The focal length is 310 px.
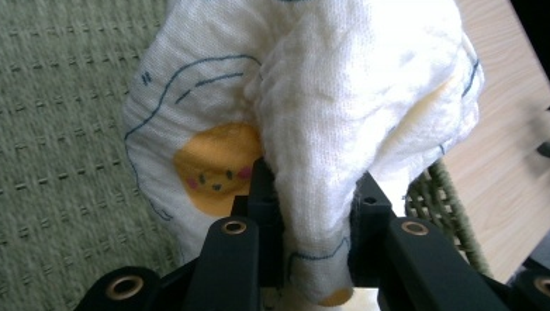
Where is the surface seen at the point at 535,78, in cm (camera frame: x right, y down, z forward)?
(46.7, -13.9, 54.0)

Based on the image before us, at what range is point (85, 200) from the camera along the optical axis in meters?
0.193

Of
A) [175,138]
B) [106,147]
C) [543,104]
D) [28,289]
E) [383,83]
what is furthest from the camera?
[543,104]

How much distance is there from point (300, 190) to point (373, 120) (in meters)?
0.026

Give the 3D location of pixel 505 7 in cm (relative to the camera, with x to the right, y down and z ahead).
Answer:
(42.6, -27.3, 55.8)

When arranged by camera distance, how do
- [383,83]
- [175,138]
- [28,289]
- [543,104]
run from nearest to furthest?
1. [383,83]
2. [175,138]
3. [28,289]
4. [543,104]

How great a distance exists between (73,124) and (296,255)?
191 mm

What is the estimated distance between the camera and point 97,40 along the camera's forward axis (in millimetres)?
222

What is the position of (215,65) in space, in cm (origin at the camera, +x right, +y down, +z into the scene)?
(-1.8, -2.7, 9.1)

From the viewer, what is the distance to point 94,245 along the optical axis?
0.189m

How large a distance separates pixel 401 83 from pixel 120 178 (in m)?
0.190

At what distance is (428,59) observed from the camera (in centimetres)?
8.3

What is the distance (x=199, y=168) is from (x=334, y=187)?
0.051m

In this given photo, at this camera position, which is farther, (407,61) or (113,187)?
(113,187)

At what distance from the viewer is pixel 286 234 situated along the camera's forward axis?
79 mm

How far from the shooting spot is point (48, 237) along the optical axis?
180 millimetres

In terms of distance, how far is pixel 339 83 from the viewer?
0.070m

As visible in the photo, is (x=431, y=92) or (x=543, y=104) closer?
(x=431, y=92)

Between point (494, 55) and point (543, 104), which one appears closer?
point (494, 55)

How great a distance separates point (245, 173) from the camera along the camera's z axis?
107mm

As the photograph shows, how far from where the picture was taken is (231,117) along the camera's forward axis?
0.324 ft

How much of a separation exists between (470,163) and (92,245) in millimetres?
423

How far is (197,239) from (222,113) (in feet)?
0.154
